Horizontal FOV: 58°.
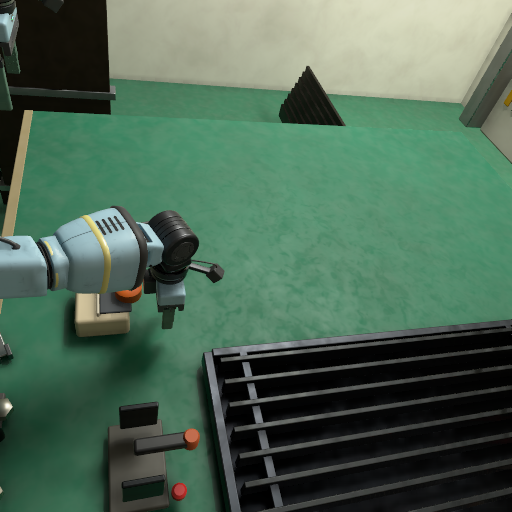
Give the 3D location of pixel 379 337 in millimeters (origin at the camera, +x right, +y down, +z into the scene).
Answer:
(266, 175, 987)

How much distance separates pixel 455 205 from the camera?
4.770 feet

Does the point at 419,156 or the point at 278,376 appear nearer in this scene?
the point at 278,376

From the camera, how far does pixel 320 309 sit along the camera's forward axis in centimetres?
106.0

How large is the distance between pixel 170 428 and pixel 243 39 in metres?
3.019

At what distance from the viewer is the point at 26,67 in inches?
62.96

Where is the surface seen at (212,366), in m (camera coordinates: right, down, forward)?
(-0.082, 0.208, 0.864)

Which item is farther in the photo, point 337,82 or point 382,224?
point 337,82

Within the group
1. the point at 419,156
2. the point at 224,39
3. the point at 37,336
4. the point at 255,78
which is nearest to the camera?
the point at 37,336

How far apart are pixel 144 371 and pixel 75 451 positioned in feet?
0.583

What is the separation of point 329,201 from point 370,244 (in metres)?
0.186

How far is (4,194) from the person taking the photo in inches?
83.30

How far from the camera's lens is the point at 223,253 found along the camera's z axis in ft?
3.676

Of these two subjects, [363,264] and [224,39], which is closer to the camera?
[363,264]

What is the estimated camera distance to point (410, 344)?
99.2 cm

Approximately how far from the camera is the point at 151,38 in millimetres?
3074

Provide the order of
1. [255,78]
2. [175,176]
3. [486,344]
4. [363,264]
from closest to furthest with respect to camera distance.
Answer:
[486,344] < [363,264] < [175,176] < [255,78]

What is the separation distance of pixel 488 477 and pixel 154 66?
3.153 meters

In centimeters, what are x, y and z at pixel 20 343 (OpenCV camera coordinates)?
(-44.3, 16.5, 86.4)

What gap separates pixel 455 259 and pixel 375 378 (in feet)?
1.668

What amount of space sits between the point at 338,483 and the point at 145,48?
307.0cm

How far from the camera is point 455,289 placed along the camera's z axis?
1.193m

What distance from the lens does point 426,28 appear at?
3.464m
